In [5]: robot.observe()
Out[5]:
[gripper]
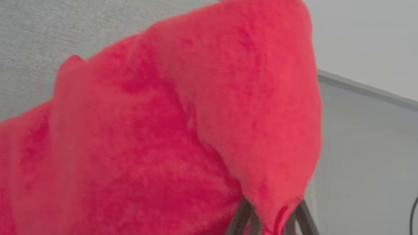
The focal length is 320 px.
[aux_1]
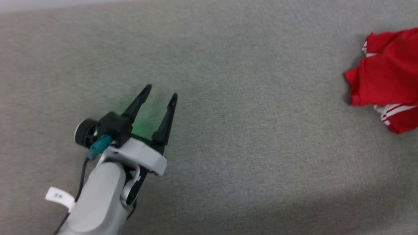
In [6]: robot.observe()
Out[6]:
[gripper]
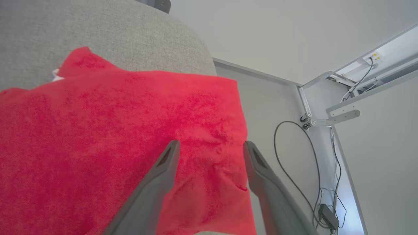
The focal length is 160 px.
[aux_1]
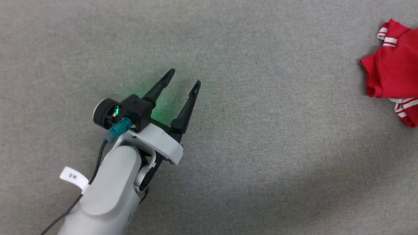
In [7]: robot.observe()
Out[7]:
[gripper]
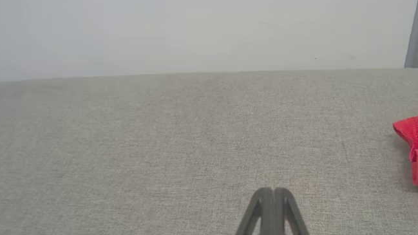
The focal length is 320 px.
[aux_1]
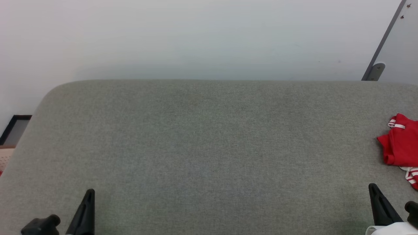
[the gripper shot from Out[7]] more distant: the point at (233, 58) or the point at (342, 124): point at (233, 58)
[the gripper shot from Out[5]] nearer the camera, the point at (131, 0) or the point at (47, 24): point at (47, 24)
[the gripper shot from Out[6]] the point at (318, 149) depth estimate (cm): 68.9
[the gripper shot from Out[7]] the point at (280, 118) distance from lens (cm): 29.8
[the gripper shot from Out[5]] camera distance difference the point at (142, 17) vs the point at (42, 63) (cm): 5.9
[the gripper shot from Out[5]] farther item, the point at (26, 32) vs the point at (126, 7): point at (126, 7)
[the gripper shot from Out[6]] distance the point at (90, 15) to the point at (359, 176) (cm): 78.9
